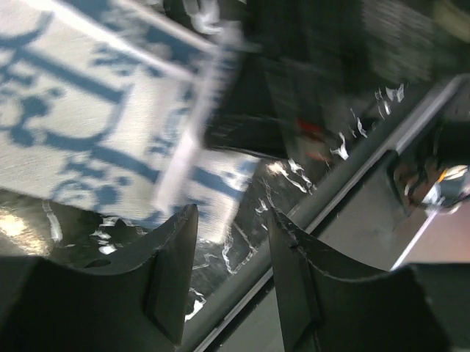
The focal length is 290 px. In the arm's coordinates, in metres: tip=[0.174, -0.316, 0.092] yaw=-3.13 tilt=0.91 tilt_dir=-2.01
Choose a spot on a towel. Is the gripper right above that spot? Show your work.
Towel: at (88, 124)
Where the gripper would land: (189, 199)
Offset right in the image ~ -0.063 m
Offset up in the image ~ 0.050 m
Image right, in the arm's axes = (cos(yaw), sin(yaw)) = (cos(-3.13), sin(-3.13)) = (-1.000, -0.012)
Image up, in the arm's axes = (-sin(yaw), cos(yaw)) = (0.012, -1.000)
Move = offset right * image right + offset up * image up = -0.063 * (-1.000, -0.012) + 0.050 * (0.012, -1.000) = (0.064, -0.049) m
Goal = tip + move = (0.174, -0.316) + (0.064, -0.049) = (0.238, -0.365) m
Length of the move = sqrt(0.064**2 + (-0.049)**2) = 0.081 m
Lined up (within 0.02 m)? 0.081 >= 0.02, so no
